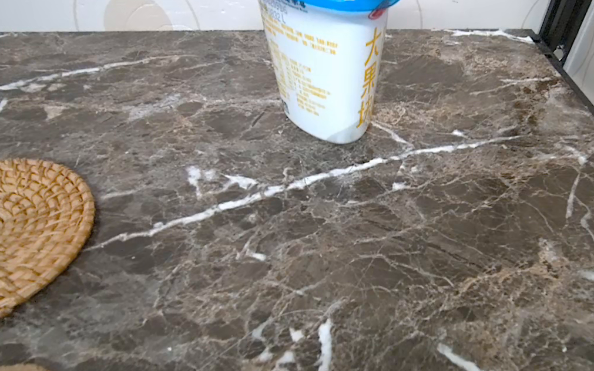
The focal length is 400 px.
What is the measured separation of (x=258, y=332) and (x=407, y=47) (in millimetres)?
279

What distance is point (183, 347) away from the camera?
0.185 metres

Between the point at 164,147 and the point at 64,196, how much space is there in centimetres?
6.0

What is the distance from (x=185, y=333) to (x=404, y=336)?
100 millimetres

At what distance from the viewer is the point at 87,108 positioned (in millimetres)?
316

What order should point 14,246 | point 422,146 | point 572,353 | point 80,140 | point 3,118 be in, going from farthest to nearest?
point 3,118
point 80,140
point 422,146
point 14,246
point 572,353

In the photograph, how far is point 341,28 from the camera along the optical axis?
0.212 m

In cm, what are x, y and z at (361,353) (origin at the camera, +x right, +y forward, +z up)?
(3.0, 17.1, -7.1)

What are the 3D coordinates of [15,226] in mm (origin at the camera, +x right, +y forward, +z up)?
(-139, 239, -22)

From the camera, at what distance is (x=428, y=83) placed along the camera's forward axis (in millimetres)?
321

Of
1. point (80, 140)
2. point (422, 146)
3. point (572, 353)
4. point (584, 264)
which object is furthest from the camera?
point (80, 140)

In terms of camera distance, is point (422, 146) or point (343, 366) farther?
point (422, 146)

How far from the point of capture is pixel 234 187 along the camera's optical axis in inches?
10.01

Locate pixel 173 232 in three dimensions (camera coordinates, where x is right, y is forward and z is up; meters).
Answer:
(-0.064, 0.233, -0.025)

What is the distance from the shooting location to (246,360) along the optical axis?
0.177 meters

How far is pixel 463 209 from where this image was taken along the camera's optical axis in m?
0.226

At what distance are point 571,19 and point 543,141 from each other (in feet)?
0.729

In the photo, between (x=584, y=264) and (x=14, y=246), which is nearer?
(x=584, y=264)

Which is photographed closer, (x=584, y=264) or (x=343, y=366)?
(x=343, y=366)

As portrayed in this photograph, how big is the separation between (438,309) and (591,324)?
79 mm

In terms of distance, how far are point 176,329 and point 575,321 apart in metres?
0.194

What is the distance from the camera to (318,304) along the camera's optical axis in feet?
0.627

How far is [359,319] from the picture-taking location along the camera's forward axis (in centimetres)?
18.3
